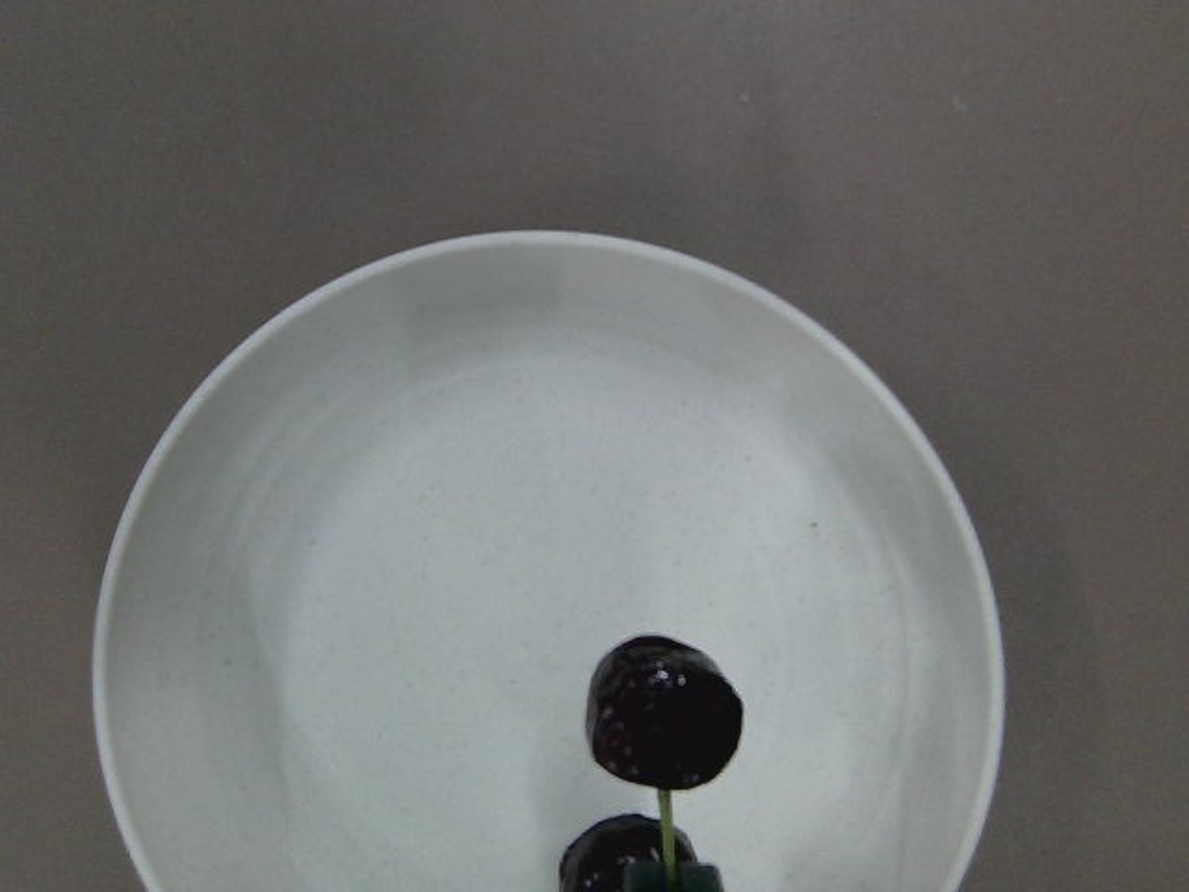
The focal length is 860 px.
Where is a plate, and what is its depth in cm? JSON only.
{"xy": [509, 454], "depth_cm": 21.1}
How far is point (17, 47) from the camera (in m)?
0.220
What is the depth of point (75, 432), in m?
0.219
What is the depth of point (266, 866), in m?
0.200
